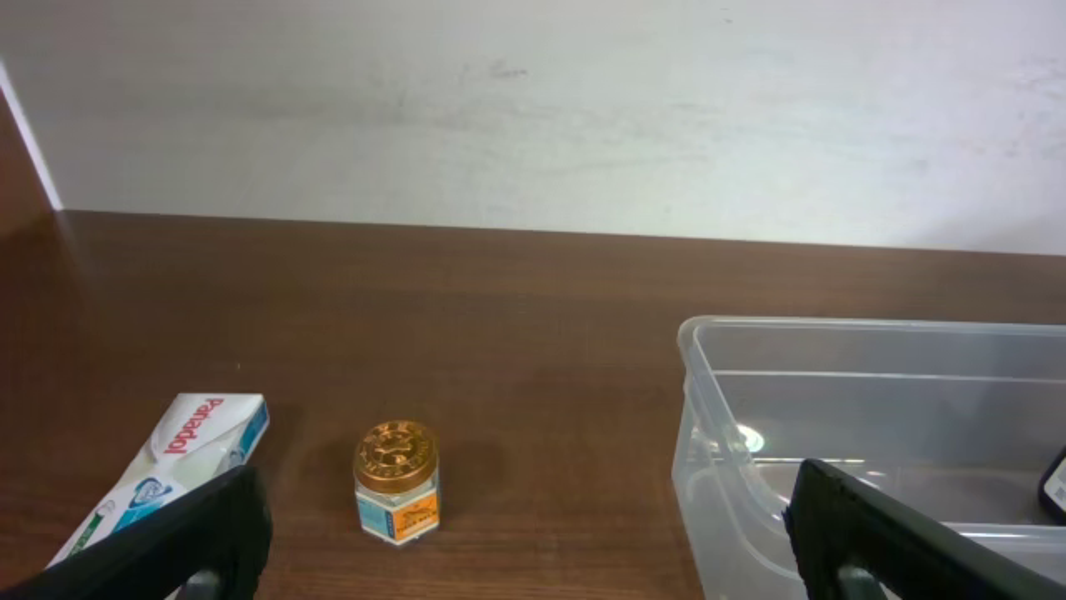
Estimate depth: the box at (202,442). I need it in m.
0.282 meters.
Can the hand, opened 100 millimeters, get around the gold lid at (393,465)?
Yes.
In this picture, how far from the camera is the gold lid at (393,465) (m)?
0.254 meters.
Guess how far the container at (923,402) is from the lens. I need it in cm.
30.8 centimeters.
